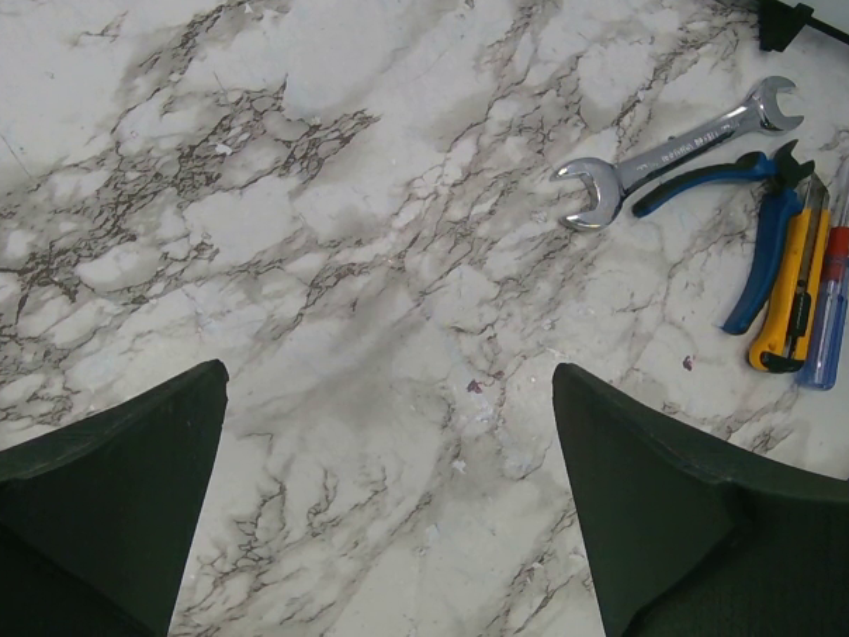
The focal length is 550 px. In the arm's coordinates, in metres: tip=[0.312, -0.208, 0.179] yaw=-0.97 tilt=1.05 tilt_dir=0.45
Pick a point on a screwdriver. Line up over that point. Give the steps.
Screwdriver: pixel (820, 373)
Spot straight below the gripper: (328, 386)
Gap right in the picture ≈ 0.334 m
Gap up in the picture ≈ 0.009 m
Picture right, in the arm's axes = (cos(yaw), sin(yaw)) = (cos(-0.97), sin(-0.97)) = (0.565, -0.825)
Picture up, in the arm's axes = (-sin(yaw), cos(yaw)) = (0.825, 0.565)
Move = gap right × picture right + gap up × picture up = 0.334 × (0.565, -0.825) + 0.009 × (0.825, 0.565) = (0.196, -0.270) m
Target = tip + move = (0.312, -0.208) + (0.196, -0.270) = (0.508, -0.478) m
Length of the move = √(0.196² + (-0.270)²) = 0.334 m
Lined up before the move (within 0.02 m)? 0.334 ≥ 0.02, so no
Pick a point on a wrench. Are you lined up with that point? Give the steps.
Wrench: pixel (610, 183)
Spot straight below the gripper: (328, 386)
Gap right in the picture ≈ 0.178 m
Gap up in the picture ≈ 0.130 m
Picture right, in the arm's axes = (cos(yaw), sin(yaw)) = (cos(-0.97), sin(-0.97)) = (0.565, -0.825)
Picture up, in the arm's axes = (-sin(yaw), cos(yaw)) = (0.825, 0.565)
Move = gap right × picture right + gap up × picture up = 0.178 × (0.565, -0.825) + 0.130 × (0.825, 0.565) = (0.208, -0.073) m
Target = tip + move = (0.312, -0.208) + (0.208, -0.073) = (0.520, -0.281) m
Length of the move = √(0.208² + (-0.073)²) = 0.220 m
Lined up (within 0.02 m)? 0.220 ≥ 0.02, so no
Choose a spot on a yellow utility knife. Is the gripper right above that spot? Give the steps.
Yellow utility knife: pixel (779, 349)
Spot straight below the gripper: (328, 386)
Gap right in the picture ≈ 0.298 m
Gap up in the picture ≈ 0.025 m
Picture right, in the arm's axes = (cos(yaw), sin(yaw)) = (cos(-0.97), sin(-0.97)) = (0.565, -0.825)
Picture up, in the arm's axes = (-sin(yaw), cos(yaw)) = (0.825, 0.565)
Move = gap right × picture right + gap up × picture up = 0.298 × (0.565, -0.825) + 0.025 × (0.825, 0.565) = (0.189, -0.232) m
Target = tip + move = (0.312, -0.208) + (0.189, -0.232) = (0.501, -0.440) m
Length of the move = √(0.189² + (-0.232)²) = 0.299 m
Lined up (within 0.02 m)? 0.299 ≥ 0.02, so no
